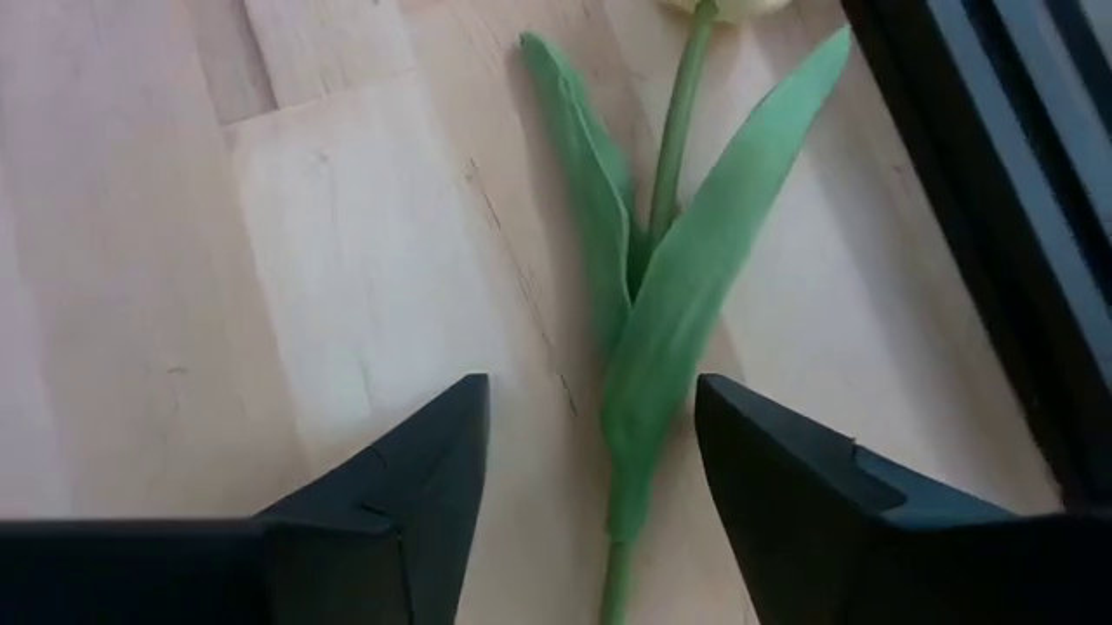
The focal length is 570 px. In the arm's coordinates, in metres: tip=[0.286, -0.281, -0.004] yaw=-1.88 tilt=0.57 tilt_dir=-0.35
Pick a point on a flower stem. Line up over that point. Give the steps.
Flower stem: pixel (673, 141)
Where the gripper would land: (607, 404)
Gap right in the image ≈ 0.014 m
Gap up in the image ≈ 0.053 m
Image right, in the arm's axes = (cos(yaw), sin(yaw)) = (cos(-1.88), sin(-1.88)) = (-0.304, -0.953)
Image up, in the arm's axes = (-sin(yaw), cos(yaw)) = (0.953, -0.304)
Move = gap right × image right + gap up × image up = 0.014 × (-0.304, -0.953) + 0.053 × (0.953, -0.304) = (0.046, -0.029) m
New position = tip + move = (0.286, -0.281) + (0.046, -0.029) = (0.332, -0.310) m
Distance to move = √(0.046² + (-0.029)²) = 0.054 m
Lined up before the move (within 0.02 m)? 0.054 ≥ 0.02, so no
